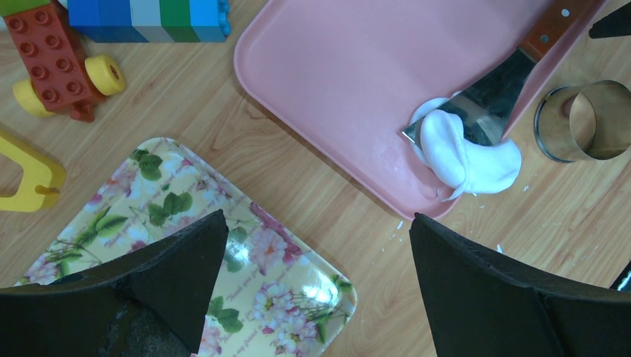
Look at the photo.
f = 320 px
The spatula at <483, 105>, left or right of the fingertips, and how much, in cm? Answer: 13.6 centimetres to the right
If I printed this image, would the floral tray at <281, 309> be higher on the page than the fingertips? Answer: no
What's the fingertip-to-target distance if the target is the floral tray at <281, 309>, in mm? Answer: about 153 millimetres
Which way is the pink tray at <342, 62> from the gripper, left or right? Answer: right
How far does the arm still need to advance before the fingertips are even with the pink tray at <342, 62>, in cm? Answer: about 16.3 centimetres
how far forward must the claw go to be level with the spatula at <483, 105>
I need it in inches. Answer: about 5.4 inches
